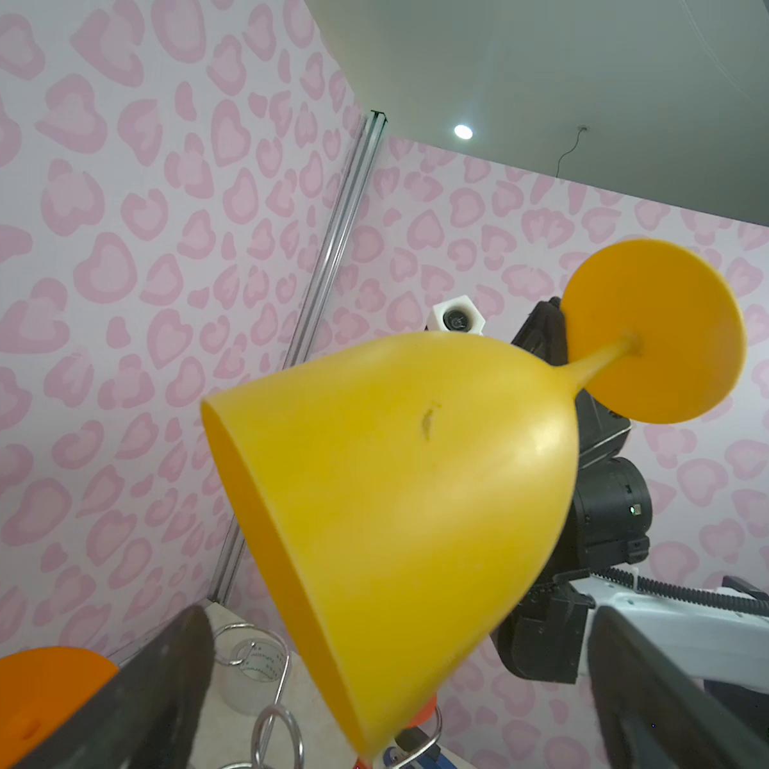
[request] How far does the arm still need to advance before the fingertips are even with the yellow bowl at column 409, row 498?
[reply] Roughly 0.9 centimetres
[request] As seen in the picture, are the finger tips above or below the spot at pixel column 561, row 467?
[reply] Below
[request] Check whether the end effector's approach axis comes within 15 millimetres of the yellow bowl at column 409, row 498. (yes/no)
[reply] No
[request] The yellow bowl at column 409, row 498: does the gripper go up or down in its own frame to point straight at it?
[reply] Up
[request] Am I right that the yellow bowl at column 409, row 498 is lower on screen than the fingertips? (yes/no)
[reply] No
